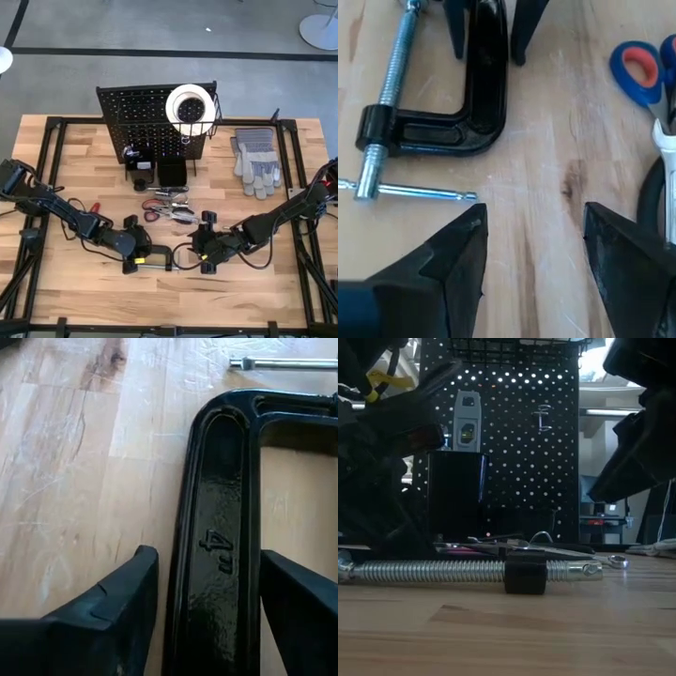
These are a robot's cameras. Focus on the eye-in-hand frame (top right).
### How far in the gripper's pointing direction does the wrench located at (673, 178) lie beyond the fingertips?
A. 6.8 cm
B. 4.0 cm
A. 6.8 cm

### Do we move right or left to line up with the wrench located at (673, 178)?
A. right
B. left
A. right

